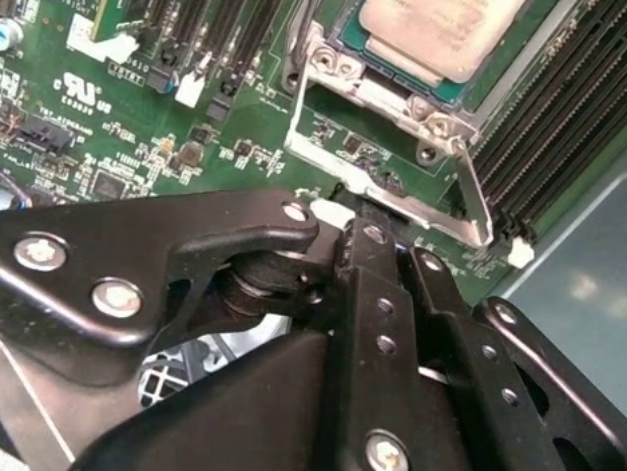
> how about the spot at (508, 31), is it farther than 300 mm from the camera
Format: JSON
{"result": false}
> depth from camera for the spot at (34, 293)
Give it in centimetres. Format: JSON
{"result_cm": 6.5}
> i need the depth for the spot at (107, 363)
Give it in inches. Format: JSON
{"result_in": 2.6}
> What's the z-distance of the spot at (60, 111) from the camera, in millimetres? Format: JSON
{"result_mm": 193}
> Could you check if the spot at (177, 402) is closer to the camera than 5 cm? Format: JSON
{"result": false}
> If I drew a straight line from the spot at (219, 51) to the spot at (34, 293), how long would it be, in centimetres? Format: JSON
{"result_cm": 12.9}
